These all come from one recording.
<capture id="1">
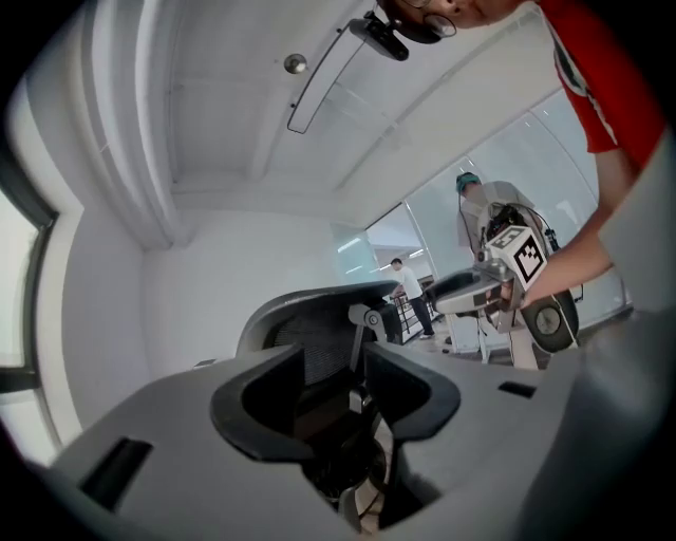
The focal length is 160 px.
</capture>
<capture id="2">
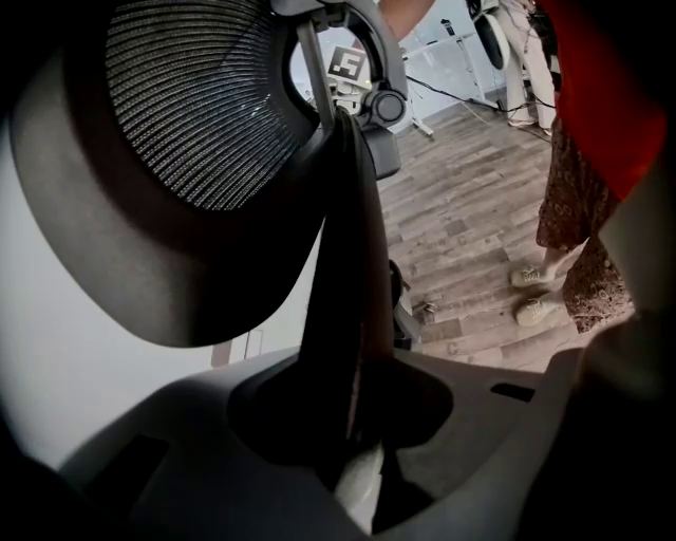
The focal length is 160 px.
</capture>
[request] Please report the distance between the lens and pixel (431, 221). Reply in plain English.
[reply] It's about 1.08m away.
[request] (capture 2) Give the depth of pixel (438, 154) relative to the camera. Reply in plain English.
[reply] Roughly 1.23m.
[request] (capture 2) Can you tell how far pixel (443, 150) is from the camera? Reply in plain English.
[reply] 1.21m.
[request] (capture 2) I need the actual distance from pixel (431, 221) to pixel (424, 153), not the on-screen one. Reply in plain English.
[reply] Somewhere around 0.94m.
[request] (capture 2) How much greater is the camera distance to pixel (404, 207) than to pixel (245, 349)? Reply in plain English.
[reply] That's about 0.88m.
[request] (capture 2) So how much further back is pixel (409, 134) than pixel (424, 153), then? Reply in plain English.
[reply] That's about 0.26m.
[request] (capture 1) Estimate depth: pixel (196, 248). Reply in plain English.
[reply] Somewhere near 1.49m.
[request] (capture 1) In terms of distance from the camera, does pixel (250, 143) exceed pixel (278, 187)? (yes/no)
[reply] No
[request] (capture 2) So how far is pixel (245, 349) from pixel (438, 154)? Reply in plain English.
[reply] Close to 2.06m.
